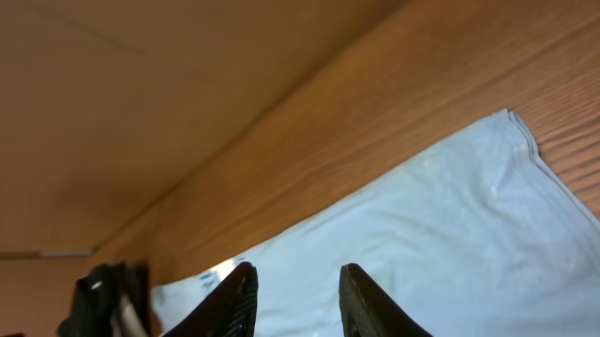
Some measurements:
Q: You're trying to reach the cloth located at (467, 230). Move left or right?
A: right
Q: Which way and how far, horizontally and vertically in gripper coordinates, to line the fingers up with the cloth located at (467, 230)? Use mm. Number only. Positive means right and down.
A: 172, 115
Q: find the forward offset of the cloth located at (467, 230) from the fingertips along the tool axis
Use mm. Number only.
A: 182
